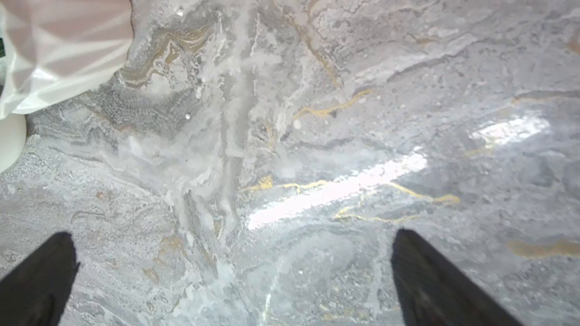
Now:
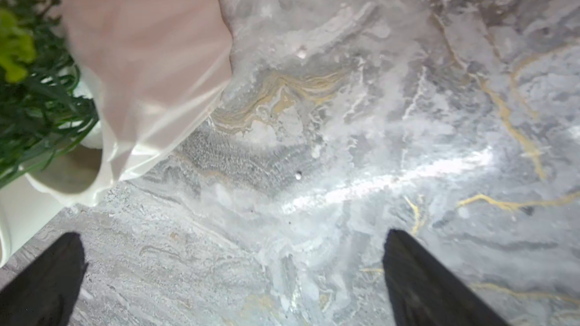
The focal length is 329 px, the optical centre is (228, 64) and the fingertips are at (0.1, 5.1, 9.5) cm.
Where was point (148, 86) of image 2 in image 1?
[47, 21]
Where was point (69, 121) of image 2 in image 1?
out of view
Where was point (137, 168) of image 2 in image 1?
[41, 94]
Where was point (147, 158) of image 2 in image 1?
[49, 83]
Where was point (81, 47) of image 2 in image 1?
out of view
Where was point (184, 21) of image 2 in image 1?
out of view
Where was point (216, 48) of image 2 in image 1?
[115, 8]
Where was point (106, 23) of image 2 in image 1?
out of view
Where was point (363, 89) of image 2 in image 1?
[223, 36]
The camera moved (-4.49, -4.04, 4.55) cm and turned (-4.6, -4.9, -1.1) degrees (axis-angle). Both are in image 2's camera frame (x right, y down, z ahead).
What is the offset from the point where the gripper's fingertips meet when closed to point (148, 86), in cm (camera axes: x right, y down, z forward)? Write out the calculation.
Match in image 1: (47, 21)
Lens distortion: small
Corrected for the turn = (47, 21) rotated by (4.6, 4.9, 1.1) degrees = (81, -7)
Parallax in y = -7 − 86 = -93 px
Pixels from centre = -7 − 64 = -71 px
Depth = (focal length × move down − pixels from centre × move ahead) ÷ parallax = (329 × (-4.04) − (-71) × 4.55) ÷ (-93) = (-1329.16 − (-323.05)) ÷ (-93) = -1006.11 ÷ (-93) = 10.8 cm
Right of the camera = (x − centre x) × depth ÷ focal length = (148 − 228) × 10.8 ÷ 329 = -2.6 cm
Down from the camera = (y − centre y) × depth ÷ focal length = (86 − 64) × 10.8 ÷ 329 = 0.7 cm
From the fingertips = (right, down, depth) − fingertips = (-2.6, 0.7, 10.8) − (0.1, 5.1, 9.5) = (-2.7, -4.4, 1.3) cm
Is that point where the fingertips would close? no
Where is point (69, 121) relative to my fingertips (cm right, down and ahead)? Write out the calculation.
Match in image 1: out of view, so can't triangulate
Depth by eye ≈ 11.1 cm
Right of the camera = (x − centre x) × depth ÷ focal length = (69 − 228) × 11.1 ÷ 329 = -5.4 cm
Down from the camera = (y − centre y) × depth ÷ focal length = (121 − 64) × 11.1 ÷ 329 = 1.9 cm
From the fingertips = (right, down, depth) − fingertips = (-5.4, 1.9, 11.1) − (0.1, 5.1, 9.5) = (-5.5, -3.2, 1.6) cm
Is that point where the fingertips would close? no
